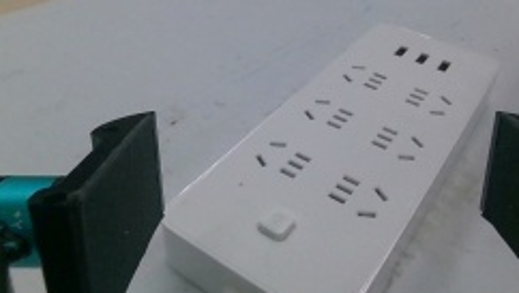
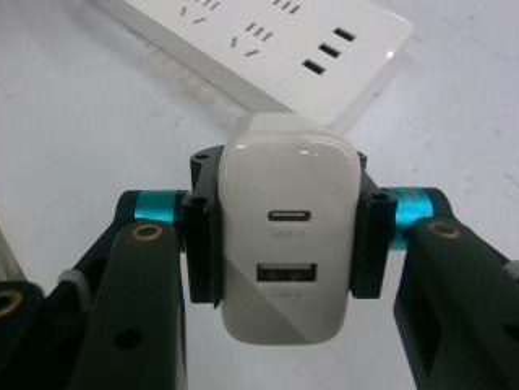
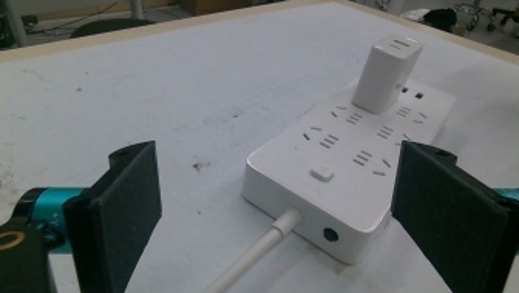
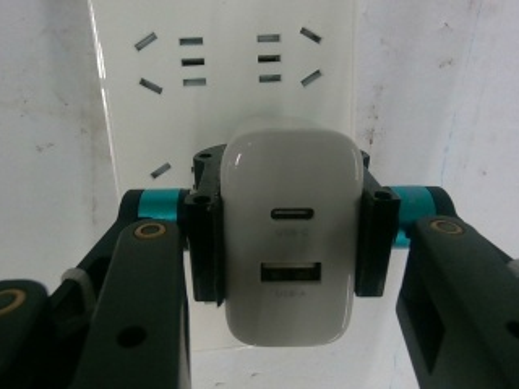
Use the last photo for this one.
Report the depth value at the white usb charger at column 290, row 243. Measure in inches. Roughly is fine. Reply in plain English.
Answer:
Around 3 inches.
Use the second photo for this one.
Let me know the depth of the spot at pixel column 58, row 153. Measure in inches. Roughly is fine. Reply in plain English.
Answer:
Somewhere near 9 inches.
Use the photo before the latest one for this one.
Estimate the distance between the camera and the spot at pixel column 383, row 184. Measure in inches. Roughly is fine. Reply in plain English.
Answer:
8 inches.
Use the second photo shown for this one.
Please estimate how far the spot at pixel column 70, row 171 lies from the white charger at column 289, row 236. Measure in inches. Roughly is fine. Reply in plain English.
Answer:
Looks like 7 inches.
